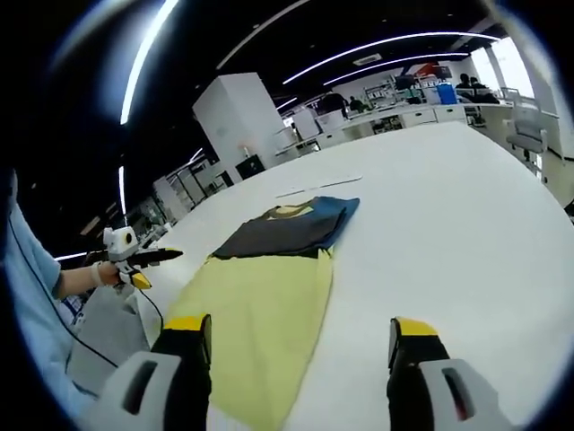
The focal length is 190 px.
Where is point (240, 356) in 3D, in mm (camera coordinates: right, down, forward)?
(-64, 145, 172)

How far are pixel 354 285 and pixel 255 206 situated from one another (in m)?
0.521

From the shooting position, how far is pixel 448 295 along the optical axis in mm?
125

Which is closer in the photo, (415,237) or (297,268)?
(415,237)

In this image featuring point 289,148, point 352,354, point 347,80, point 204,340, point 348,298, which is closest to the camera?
point 204,340

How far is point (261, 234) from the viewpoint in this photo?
16.05 inches

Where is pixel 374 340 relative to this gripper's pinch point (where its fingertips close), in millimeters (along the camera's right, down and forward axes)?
(56, 42, 6)

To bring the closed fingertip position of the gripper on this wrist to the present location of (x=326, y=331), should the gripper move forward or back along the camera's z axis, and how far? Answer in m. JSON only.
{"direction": "forward", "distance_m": 0.037}

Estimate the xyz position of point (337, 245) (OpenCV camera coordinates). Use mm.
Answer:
(59, 24, 272)

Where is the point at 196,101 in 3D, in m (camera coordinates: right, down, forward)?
(-1.841, -2.348, 2.523)

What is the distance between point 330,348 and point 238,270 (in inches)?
9.28

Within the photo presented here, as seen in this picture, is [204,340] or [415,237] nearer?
[204,340]

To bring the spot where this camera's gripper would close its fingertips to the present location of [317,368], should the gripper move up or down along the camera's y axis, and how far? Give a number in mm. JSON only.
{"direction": "down", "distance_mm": 68}

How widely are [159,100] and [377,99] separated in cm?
585.1

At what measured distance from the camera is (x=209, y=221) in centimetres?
84.5

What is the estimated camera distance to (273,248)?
0.334 meters

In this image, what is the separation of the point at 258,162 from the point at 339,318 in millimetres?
2883

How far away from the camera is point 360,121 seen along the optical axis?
2.101 metres

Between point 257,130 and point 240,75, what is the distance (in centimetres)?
120.2

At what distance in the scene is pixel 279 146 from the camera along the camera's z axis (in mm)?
2675

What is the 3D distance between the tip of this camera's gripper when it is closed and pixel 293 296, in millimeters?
100

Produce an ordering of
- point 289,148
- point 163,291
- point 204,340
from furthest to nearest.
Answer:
point 289,148, point 163,291, point 204,340

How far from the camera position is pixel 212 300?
0.290 m

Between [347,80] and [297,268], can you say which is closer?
[297,268]

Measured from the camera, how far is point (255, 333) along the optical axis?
7.70 inches

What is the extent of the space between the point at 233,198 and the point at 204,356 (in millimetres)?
1027

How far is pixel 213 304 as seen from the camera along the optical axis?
27.7cm
